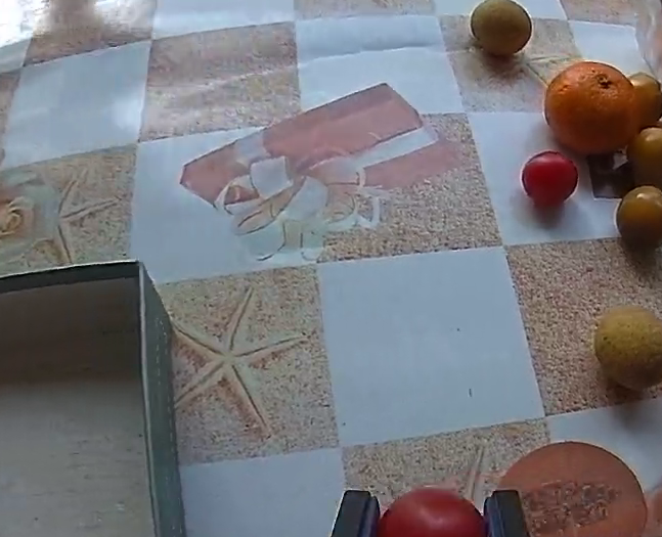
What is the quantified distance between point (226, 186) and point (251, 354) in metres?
0.07

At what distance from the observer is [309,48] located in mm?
267

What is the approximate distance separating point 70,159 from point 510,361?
0.19 metres

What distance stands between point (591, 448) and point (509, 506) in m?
0.09

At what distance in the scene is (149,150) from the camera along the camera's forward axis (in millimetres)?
241

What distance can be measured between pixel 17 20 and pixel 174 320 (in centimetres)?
20.7

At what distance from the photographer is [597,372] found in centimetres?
19.5

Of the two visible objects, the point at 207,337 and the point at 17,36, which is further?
the point at 17,36

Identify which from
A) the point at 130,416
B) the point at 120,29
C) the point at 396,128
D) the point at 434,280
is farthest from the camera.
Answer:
the point at 120,29

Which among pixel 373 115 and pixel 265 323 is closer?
pixel 265 323

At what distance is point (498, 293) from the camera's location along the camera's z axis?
210 millimetres

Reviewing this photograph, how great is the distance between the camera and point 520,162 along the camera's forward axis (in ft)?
0.78

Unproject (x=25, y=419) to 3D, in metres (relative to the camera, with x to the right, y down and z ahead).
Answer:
(-0.102, 0.046, 0.187)

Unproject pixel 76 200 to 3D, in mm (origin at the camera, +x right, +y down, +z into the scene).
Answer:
(-99, -28, 231)

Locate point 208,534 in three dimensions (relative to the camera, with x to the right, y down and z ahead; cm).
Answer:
(-3.8, 7.7, 17.3)

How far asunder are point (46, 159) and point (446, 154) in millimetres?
162

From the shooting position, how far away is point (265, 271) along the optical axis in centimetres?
21.5

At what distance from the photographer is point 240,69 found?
0.859 ft

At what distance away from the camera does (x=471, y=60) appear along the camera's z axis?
265 mm

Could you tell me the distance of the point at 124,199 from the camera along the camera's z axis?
0.23 m

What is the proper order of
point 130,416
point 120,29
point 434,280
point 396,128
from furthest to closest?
point 120,29, point 396,128, point 434,280, point 130,416

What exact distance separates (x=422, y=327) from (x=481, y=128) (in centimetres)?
9.2

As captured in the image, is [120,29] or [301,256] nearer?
[301,256]
